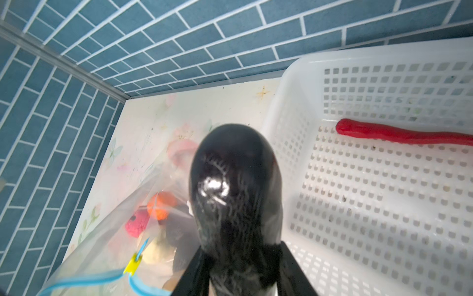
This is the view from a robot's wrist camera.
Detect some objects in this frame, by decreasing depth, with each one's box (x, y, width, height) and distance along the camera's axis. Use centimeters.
1. red chili pepper: [336, 119, 137, 27], 25.3 cm
2. white plastic basket: [262, 38, 211, 258], 23.0 cm

